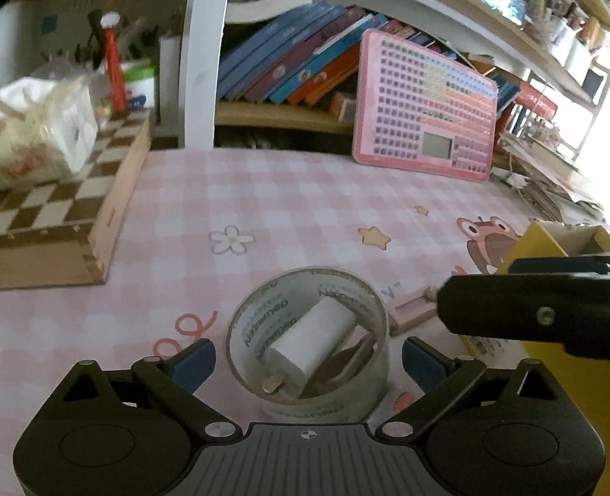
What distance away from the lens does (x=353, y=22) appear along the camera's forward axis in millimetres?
377

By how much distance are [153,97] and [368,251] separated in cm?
38.1

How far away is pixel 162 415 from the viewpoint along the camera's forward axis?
0.059 meters

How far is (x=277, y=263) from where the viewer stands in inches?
9.94

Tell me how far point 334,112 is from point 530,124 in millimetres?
567

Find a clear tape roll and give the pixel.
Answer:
[309, 398]

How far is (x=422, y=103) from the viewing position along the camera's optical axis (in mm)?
427

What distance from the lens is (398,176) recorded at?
0.434 m

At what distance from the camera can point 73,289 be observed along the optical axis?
0.187 meters

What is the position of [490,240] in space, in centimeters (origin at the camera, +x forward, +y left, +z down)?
(36.5, -25.9, -1.4)

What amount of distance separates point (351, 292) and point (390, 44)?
16.37 inches

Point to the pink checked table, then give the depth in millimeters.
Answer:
(289, 216), 304 millimeters

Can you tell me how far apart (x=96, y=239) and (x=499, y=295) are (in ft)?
0.770

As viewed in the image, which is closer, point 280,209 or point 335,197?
point 280,209

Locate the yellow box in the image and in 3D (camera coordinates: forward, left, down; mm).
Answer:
(544,240), at (153, -157, -8)

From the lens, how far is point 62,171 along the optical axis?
196mm

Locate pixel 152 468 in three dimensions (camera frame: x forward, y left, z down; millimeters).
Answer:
(41, 30, 42)

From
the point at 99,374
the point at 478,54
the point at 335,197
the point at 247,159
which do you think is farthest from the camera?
the point at 478,54

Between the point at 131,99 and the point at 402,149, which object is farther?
the point at 402,149

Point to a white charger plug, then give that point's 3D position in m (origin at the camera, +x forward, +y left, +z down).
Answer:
(313, 341), at (0.152, -0.004, 0.049)

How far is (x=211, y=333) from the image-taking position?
0.628 ft
